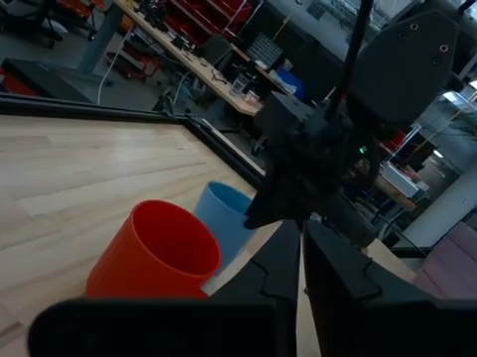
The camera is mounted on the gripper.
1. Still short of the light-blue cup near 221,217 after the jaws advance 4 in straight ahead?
Yes.
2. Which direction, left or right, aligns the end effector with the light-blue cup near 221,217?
Left.
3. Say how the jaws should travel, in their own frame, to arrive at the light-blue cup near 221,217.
Left: 2.5 in, down: 3.7 in, forward: 8.0 in.
